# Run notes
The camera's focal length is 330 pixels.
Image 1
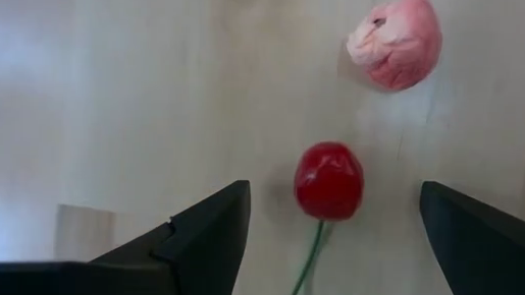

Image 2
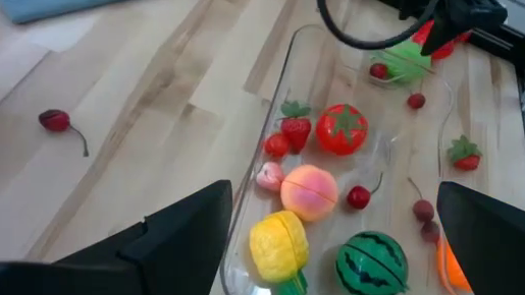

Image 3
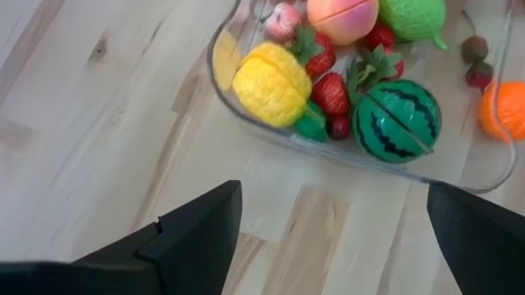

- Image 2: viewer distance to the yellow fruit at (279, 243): 263 millimeters
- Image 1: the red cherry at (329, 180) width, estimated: 21 millimeters
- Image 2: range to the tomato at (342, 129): 337 millimeters
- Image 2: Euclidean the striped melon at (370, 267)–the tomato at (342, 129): 134 millimeters
